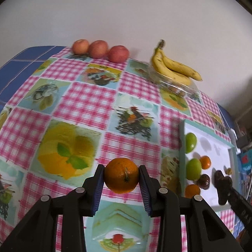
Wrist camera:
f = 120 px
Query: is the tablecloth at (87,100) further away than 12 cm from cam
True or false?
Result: true
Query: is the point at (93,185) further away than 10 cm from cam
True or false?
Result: false
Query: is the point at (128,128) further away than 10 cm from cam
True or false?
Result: true
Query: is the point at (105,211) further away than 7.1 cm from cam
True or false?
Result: true
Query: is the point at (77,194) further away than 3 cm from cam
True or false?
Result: true
